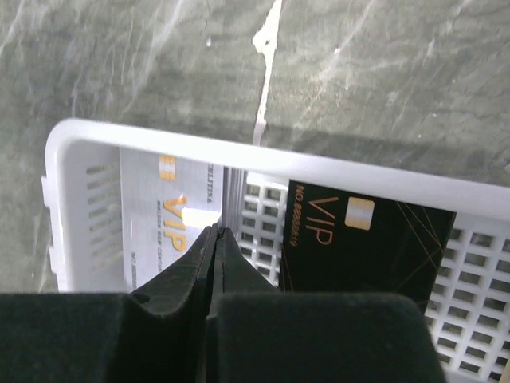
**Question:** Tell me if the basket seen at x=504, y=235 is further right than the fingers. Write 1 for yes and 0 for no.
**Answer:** 1

